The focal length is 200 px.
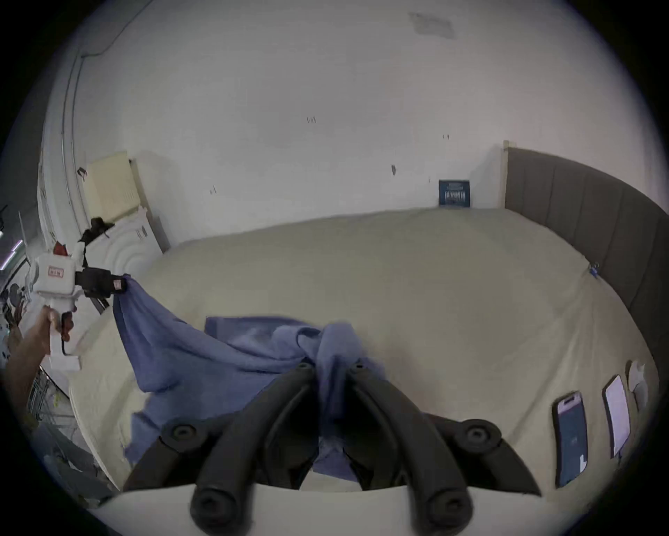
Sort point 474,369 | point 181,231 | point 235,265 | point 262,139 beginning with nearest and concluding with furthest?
point 474,369 < point 235,265 < point 262,139 < point 181,231

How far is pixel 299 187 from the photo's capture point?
90.3cm

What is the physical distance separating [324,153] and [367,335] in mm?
810

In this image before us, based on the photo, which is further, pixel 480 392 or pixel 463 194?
pixel 463 194

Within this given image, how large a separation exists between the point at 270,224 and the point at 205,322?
74.5 cm

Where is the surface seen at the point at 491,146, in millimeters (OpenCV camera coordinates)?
(776, -604, 652)

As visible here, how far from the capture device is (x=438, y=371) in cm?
23.5

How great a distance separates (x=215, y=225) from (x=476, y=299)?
1.295 meters

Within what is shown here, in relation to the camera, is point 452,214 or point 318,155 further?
point 318,155

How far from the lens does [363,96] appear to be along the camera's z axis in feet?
2.109

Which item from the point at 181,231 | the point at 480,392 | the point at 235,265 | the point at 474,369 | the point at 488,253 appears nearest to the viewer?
the point at 480,392

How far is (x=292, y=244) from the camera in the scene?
0.700 m

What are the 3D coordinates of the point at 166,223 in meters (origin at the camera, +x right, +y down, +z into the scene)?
(-1.242, -0.328, 1.090)

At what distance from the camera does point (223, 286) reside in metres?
0.526

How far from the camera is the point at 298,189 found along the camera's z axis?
91.0 cm

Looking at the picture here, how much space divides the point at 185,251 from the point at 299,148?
851 millimetres

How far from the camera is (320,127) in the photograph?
29.26 inches

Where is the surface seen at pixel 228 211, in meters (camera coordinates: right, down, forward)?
(-0.615, -0.325, 1.008)

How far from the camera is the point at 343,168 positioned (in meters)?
0.837

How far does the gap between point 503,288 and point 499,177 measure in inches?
32.32

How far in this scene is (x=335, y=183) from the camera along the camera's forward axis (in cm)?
87.9

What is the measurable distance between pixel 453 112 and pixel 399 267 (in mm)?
822

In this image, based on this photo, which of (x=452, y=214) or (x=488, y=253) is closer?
(x=488, y=253)
